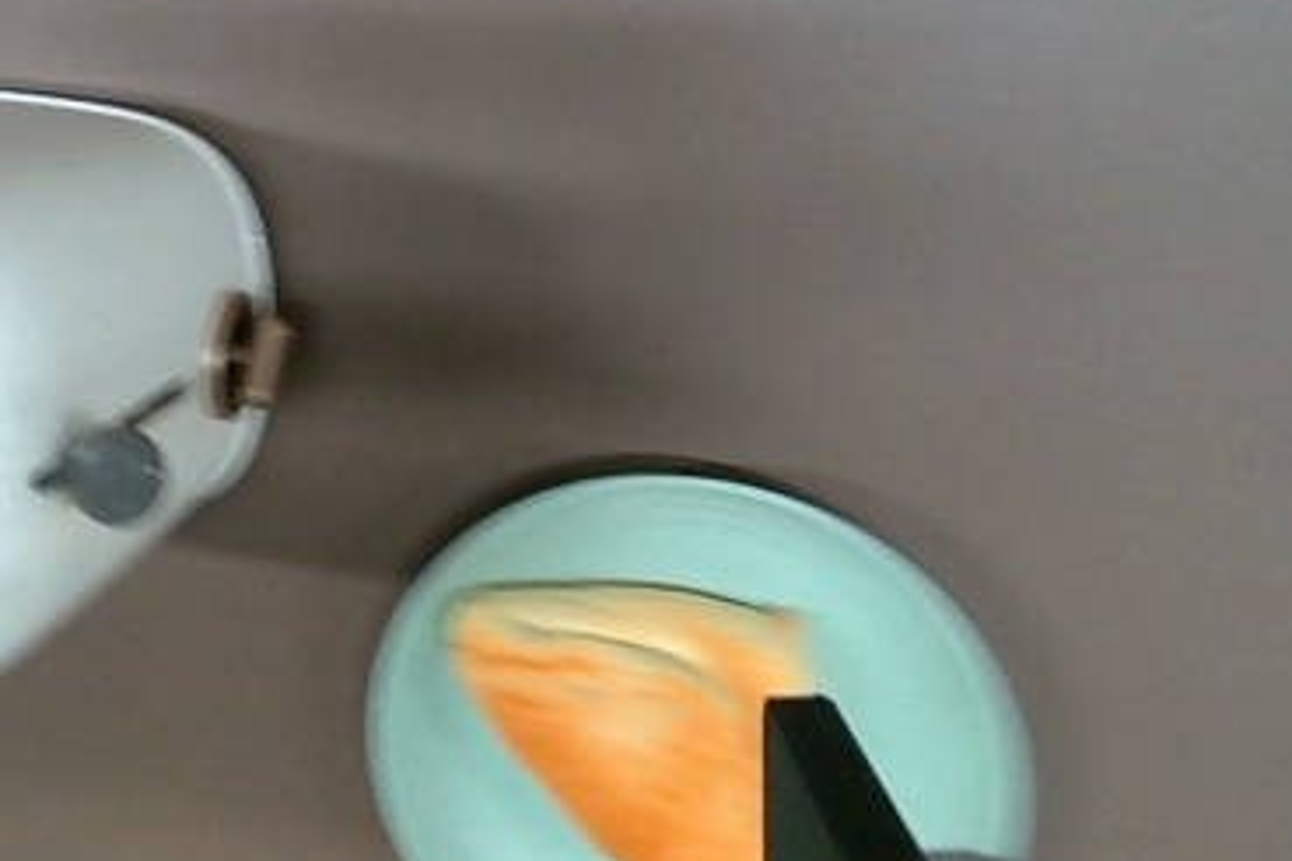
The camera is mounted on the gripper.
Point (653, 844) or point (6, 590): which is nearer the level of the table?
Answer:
point (653, 844)
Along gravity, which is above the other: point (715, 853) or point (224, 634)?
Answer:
point (715, 853)
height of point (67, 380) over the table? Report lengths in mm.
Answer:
133
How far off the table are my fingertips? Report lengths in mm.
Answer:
273
